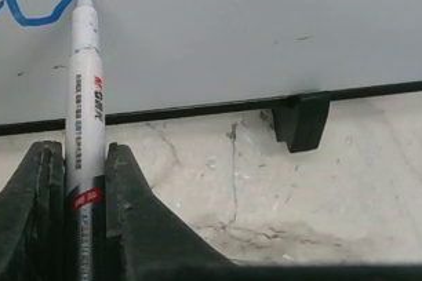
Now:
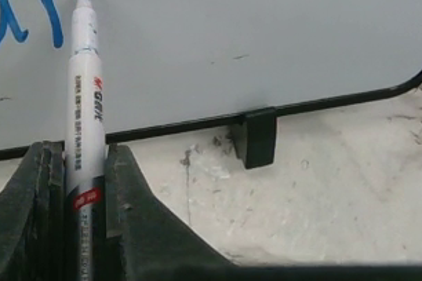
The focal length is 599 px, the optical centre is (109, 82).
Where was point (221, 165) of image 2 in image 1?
[267, 140]
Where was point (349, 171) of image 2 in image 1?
[390, 150]
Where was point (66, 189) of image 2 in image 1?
on the gripper
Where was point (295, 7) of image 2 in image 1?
out of view
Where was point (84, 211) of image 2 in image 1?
on the gripper
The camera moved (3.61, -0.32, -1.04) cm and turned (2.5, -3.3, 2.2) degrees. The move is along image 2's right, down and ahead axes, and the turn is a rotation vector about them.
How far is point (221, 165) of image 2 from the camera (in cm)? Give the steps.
Match in image 1: (267, 140)
Lens distortion: small
Without the rotation = (267, 140) rotated by (-2.5, 3.3, -2.2) degrees = (308, 161)
Disparity in x = 308 − 221 = 87 px
Pixels from centre = 308 − 109 = 199 px
Depth = (focal length × move right − pixels from centre × move ahead) / disparity = (599 × 3.61 − 199 × (-1.04)) / 87 = (2162.39 − (-206.96)) / 87 = 2369.35 / 87 = 27.2 cm
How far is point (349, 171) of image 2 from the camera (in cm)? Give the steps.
Match in image 1: (390, 150)
Lens distortion: small
Without the rotation = (390, 150) rotated by (-2.5, 3.3, -2.2) degrees = (438, 167)
Disparity in x = 438 − 349 = 89 px
Pixels from centre = 438 − 109 = 329 px
Depth = (focal length × move right − pixels from centre × move ahead) / disparity = (599 × 3.61 − 329 × (-1.04)) / 89 = (2162.39 − (-342.16)) / 89 = 2504.55 / 89 = 28.1 cm
